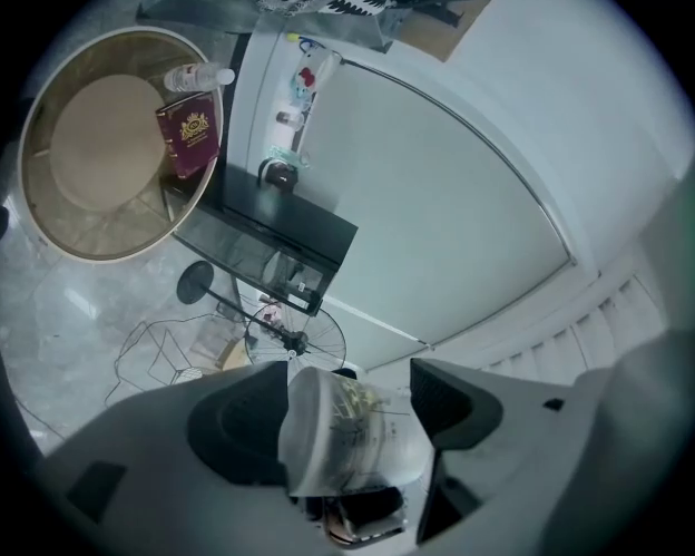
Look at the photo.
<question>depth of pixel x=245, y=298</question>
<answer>1973 mm.</answer>
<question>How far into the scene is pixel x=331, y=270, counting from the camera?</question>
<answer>641 mm.</answer>
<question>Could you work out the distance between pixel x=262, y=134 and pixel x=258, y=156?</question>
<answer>127 mm.</answer>
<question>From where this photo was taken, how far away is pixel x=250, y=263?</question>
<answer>737 mm.</answer>
